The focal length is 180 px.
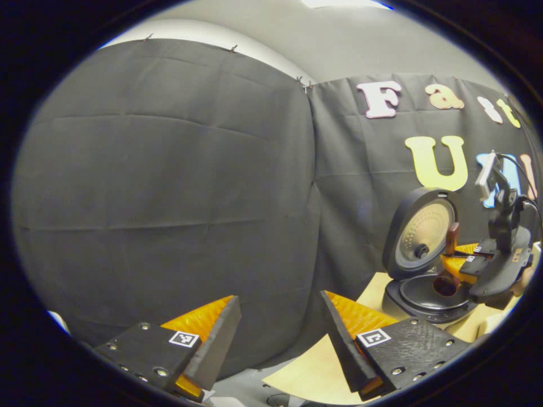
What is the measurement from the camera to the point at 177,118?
1.658 feet

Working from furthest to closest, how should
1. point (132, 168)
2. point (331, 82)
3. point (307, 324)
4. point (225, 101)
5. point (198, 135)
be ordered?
point (331, 82), point (307, 324), point (225, 101), point (198, 135), point (132, 168)

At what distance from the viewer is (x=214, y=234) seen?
1.955ft

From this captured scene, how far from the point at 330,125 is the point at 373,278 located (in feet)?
3.342

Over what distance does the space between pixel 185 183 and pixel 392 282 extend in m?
0.699

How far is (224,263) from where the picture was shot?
2.001 feet

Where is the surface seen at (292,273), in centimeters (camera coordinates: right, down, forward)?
(10.0, 39.8, 83.2)

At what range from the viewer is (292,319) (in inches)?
31.46

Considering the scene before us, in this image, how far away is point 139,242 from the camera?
424 mm

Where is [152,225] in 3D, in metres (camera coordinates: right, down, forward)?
(-0.360, 0.075, 0.456)

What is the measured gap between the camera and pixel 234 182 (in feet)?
2.180

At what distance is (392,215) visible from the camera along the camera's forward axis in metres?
0.767

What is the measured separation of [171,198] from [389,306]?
699 millimetres

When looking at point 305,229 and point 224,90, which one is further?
point 305,229

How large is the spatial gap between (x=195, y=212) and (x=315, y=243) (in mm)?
681

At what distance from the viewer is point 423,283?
0.285 m

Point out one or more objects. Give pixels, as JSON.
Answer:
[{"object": "counter", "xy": [313, 369]}, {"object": "wooden spoon", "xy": [452, 237]}]

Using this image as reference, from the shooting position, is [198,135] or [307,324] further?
[307,324]
